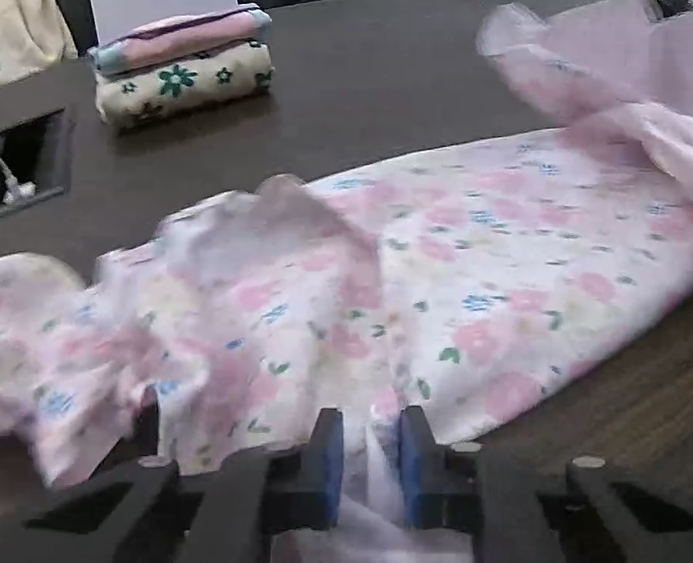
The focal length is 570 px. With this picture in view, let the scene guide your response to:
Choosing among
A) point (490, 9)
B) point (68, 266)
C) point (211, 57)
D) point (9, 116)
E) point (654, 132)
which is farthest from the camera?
point (490, 9)

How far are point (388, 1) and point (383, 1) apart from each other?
0.010 meters

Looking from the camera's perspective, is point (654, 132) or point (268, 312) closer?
point (268, 312)

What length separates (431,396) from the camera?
0.168m

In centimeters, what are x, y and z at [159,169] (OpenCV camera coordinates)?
(-13.2, -7.8, 37.8)

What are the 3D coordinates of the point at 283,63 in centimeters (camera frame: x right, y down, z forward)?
(-7.2, -24.8, 60.8)

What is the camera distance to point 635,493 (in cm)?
7.8

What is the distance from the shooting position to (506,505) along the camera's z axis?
3.04 inches

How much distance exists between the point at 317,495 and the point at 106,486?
3.6 cm

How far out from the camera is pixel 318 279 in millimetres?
211

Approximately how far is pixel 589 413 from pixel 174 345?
0.451 feet

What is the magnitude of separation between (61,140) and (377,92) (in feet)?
0.982

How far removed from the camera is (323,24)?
80.8 centimetres

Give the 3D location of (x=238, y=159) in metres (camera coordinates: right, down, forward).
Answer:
(-0.074, -0.083, 0.377)

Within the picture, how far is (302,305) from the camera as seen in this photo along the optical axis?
0.646 feet

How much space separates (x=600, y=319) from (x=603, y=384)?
0.083ft

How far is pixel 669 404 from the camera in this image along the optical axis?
166mm

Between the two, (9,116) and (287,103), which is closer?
(287,103)

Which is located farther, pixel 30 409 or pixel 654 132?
pixel 654 132

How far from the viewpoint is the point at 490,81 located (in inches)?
18.97

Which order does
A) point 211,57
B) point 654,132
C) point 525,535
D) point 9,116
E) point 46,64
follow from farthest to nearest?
point 46,64
point 9,116
point 211,57
point 654,132
point 525,535

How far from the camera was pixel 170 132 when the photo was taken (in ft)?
1.470

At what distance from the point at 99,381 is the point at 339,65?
1.580 feet
